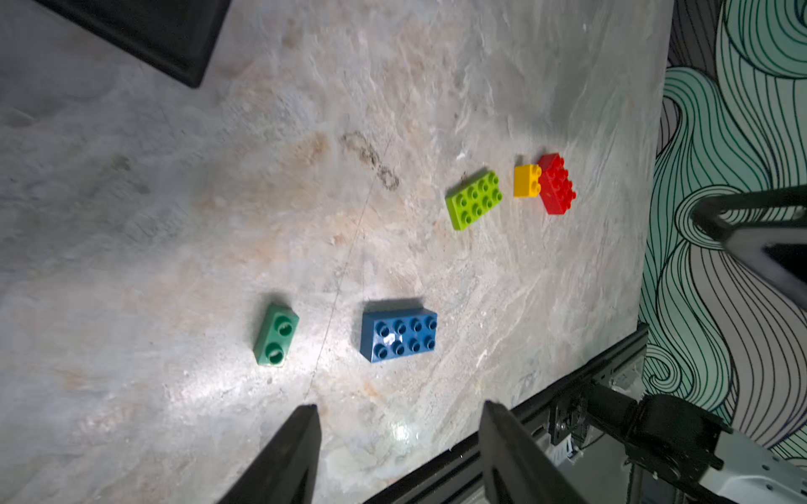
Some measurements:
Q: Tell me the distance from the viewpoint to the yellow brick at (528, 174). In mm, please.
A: 301 millimetres
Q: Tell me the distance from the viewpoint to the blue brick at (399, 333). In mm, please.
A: 221 millimetres
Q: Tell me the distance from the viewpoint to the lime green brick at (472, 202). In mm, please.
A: 265 millimetres
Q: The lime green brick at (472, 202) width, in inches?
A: 1.2 inches
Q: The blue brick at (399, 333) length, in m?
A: 0.064 metres
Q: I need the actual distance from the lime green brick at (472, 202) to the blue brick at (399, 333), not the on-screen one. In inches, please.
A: 5.2 inches
